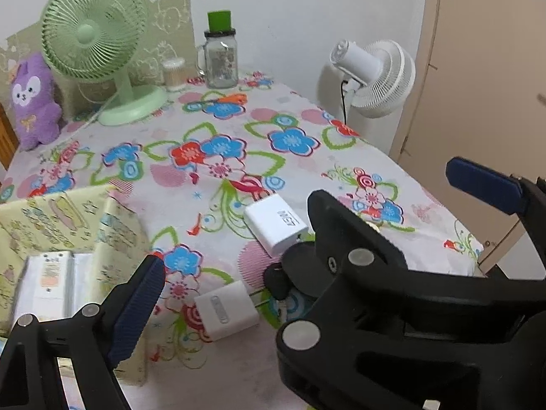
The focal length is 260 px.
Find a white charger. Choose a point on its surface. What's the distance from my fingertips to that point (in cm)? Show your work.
Where the fingertips would meet: at (251, 255), depth ≈ 13.1 cm
White charger: at (271, 220), depth ≈ 25.7 cm
Forward = object depth - fingertip depth = 25.7 - 13.1 = 12.6 cm
Right of the fingertips ≈ 2.0 cm
Down from the fingertips ≈ -0.3 cm
Distance = sqrt(forward^2 + right^2 + down^2) = sqrt(12.6^2 + 2.0^2 + (-0.3)^2) = 12.8 cm
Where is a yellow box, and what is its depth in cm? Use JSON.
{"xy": [84, 218], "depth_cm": 20.5}
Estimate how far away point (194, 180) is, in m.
0.327
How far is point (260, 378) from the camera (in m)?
0.169
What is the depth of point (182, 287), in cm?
23.0
